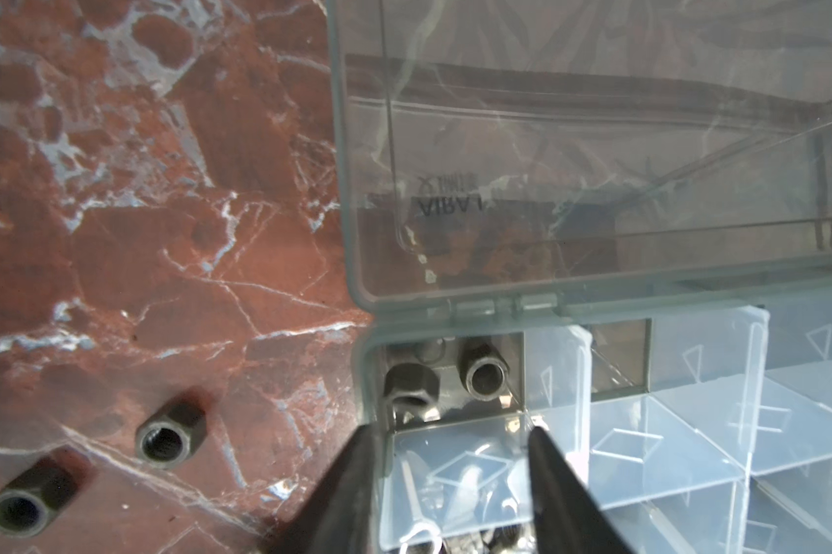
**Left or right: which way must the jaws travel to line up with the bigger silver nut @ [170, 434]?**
left

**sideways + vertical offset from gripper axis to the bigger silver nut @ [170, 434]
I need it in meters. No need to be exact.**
left 0.12, then down 0.04

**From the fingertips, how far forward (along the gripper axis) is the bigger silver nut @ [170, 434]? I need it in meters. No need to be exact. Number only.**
0.04

